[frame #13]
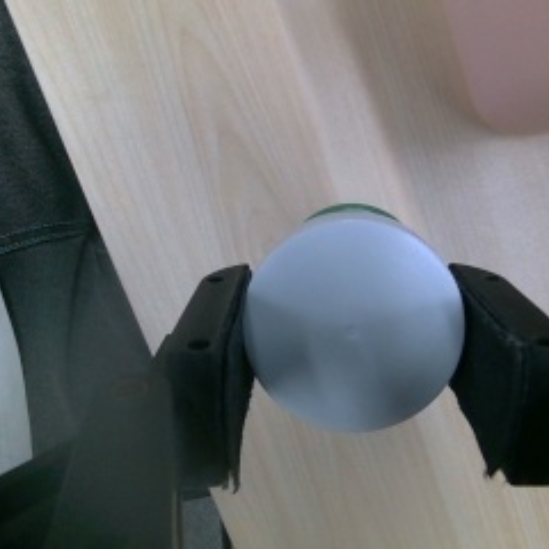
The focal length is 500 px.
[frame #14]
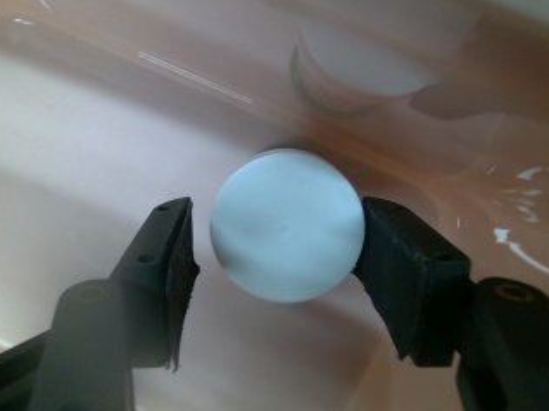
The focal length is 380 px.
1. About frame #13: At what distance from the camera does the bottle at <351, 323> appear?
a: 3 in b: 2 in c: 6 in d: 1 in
a: 3 in
